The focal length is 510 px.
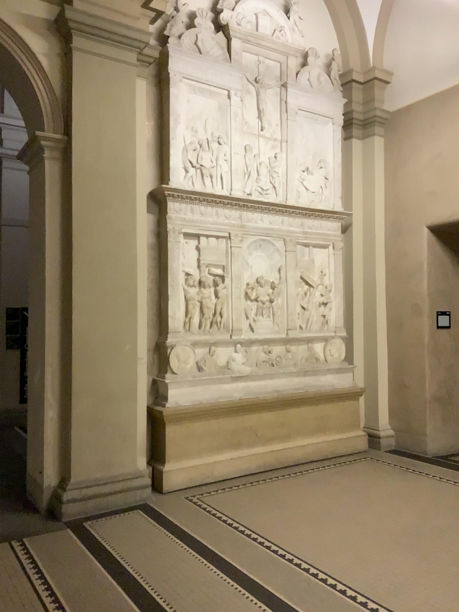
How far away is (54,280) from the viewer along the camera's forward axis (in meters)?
4.43

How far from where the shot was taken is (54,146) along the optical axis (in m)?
4.41

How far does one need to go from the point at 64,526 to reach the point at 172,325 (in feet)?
6.39

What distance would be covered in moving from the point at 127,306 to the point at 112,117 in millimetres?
1698

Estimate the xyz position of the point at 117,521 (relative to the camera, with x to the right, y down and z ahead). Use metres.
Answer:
(-0.88, 1.74, 4.02)

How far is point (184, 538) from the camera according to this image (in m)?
3.69

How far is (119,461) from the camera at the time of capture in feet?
14.8

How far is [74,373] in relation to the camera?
434 cm

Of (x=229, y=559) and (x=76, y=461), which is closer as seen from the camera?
(x=229, y=559)

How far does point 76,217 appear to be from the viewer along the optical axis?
4.40 meters

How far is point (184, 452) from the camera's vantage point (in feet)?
16.1

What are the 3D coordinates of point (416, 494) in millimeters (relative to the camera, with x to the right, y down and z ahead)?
(1661, 1733, 4531)

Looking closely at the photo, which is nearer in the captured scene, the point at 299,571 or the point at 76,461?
the point at 299,571

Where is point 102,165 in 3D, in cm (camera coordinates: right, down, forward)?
(-111, -118, 451)

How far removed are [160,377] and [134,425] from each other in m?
0.54

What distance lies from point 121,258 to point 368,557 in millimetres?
3052

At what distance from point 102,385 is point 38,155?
2.07 meters

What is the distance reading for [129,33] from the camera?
4.57 metres

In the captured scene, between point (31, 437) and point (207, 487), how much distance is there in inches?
65.0

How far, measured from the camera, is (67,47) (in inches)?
173
